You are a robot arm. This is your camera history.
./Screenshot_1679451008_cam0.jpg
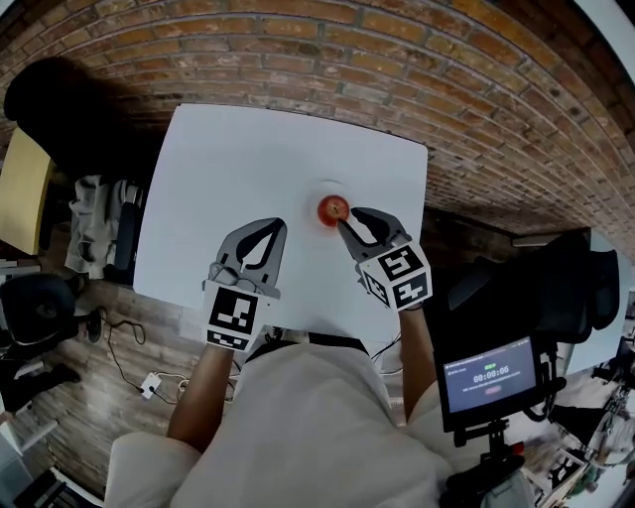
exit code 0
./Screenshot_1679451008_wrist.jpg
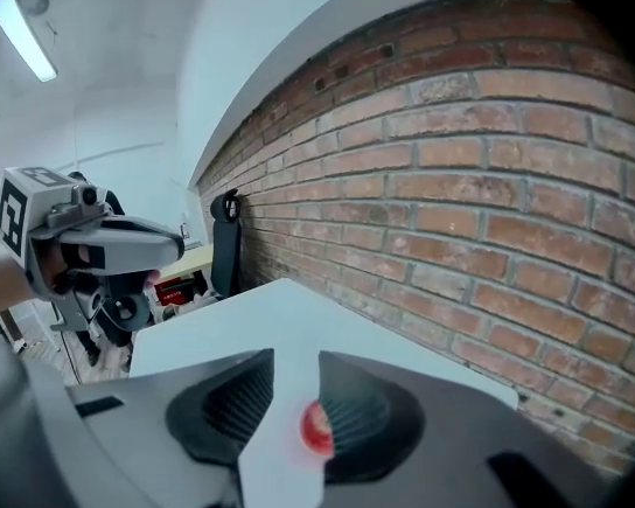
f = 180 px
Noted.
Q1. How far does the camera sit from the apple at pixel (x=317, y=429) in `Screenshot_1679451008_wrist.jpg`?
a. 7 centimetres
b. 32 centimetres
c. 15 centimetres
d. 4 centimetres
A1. c.

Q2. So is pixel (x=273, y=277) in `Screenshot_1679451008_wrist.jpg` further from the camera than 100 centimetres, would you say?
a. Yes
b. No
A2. b.

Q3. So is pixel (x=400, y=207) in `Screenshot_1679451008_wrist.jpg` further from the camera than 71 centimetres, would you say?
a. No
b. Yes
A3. a.

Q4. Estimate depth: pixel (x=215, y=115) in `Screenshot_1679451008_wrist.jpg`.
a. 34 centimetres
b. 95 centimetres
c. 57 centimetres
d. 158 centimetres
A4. c.

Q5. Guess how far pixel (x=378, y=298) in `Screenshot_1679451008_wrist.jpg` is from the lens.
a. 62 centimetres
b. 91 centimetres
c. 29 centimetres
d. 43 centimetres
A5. d.

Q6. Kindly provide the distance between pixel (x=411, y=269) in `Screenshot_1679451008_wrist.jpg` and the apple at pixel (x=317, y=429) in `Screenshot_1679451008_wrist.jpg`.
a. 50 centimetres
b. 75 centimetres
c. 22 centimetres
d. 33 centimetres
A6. d.

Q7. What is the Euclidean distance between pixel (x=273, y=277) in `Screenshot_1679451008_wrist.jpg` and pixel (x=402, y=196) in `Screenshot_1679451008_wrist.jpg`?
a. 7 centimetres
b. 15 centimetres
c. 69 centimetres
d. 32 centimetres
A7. c.

